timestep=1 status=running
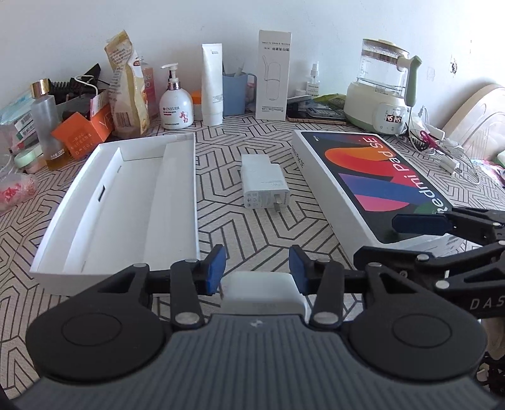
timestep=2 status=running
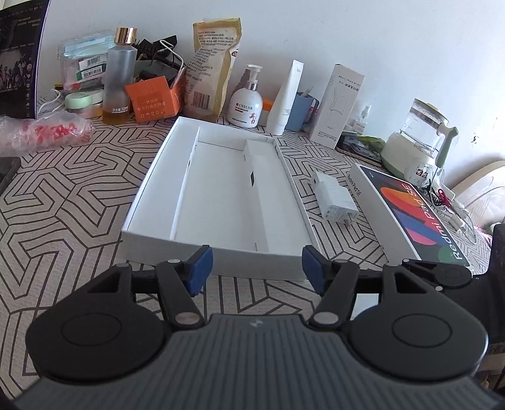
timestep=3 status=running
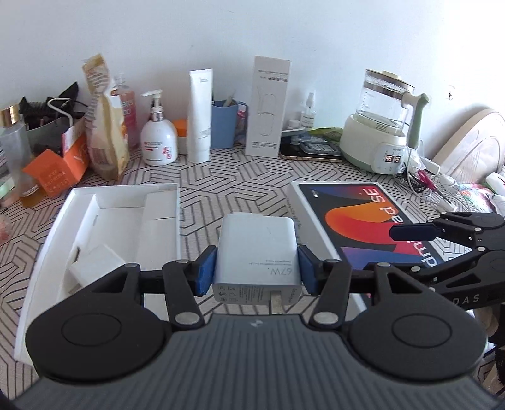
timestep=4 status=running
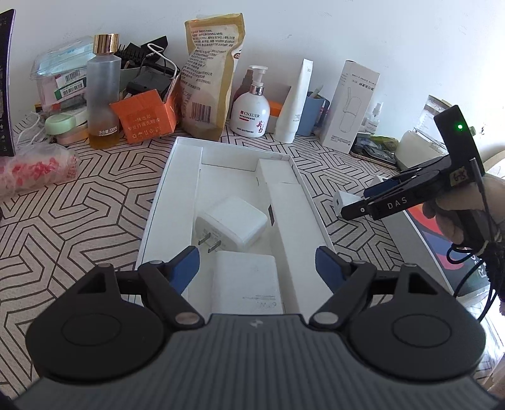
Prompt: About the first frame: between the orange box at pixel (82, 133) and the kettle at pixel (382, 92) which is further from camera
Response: The kettle.

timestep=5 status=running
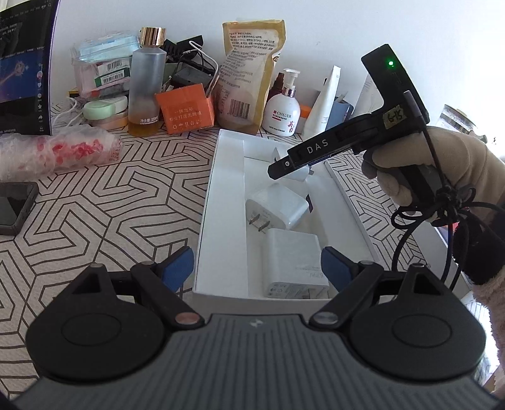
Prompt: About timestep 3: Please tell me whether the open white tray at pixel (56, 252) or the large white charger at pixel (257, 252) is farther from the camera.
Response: The open white tray.

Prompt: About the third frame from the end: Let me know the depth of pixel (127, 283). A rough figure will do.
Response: 0.08 m.

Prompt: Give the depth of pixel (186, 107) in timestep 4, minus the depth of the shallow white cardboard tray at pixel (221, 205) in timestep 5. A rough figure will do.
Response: 0.15 m.

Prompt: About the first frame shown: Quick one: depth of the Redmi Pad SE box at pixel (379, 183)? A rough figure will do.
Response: 0.26 m.

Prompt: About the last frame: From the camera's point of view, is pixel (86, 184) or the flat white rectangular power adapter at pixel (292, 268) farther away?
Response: Pixel (86, 184).

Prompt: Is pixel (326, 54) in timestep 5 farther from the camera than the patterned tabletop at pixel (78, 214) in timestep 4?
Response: Yes.

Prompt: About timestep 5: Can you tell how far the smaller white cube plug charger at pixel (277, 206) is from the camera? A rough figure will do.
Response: 0.24 m.

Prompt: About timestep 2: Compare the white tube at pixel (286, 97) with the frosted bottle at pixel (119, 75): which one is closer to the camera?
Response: The frosted bottle.

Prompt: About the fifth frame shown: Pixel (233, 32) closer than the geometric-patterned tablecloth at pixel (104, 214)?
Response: No.

